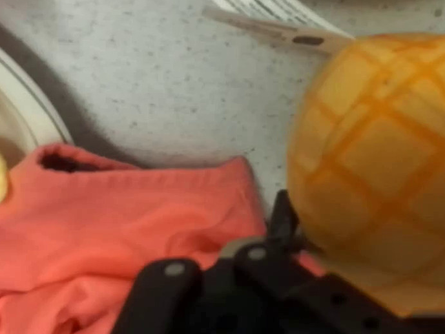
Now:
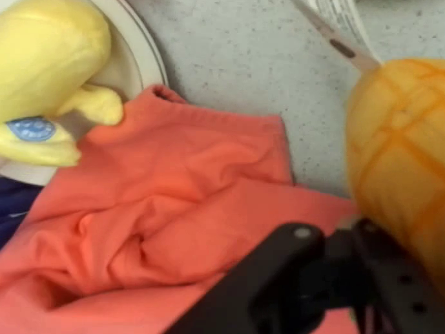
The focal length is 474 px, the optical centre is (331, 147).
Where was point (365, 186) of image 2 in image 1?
moved
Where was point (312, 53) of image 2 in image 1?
[281, 77]
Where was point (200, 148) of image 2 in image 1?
[135, 213]
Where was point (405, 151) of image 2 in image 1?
moved
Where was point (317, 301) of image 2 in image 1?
on the gripper
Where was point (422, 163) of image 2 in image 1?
moved
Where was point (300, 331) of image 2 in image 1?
on the gripper
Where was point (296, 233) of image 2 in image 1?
on the gripper
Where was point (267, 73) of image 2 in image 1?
[218, 106]
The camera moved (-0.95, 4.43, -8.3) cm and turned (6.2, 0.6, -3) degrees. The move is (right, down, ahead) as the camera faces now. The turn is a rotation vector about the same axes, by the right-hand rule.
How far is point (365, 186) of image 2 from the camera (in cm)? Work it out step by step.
In image 1: it moved, so can't triangulate
Depth ≈ 13.1 cm
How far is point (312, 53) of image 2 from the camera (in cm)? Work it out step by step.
In image 1: (281, 77)
Lens distortion: small
Corrected for the turn = (281, 77) rotated by (-6.2, -0.6, 3) degrees = (279, 126)
Disparity in y = 126 − 53 = 73 px
Pixels from centre = 126 − 147 = -21 px
Depth = (focal length × move down − pixels from centre × move ahead) ÷ disparity = (474 × 4.43 − (-21) × (-8.3)) ÷ 73 = (2099.82 − 174.3) ÷ 73 = 1925.52 ÷ 73 = 26.4 cm
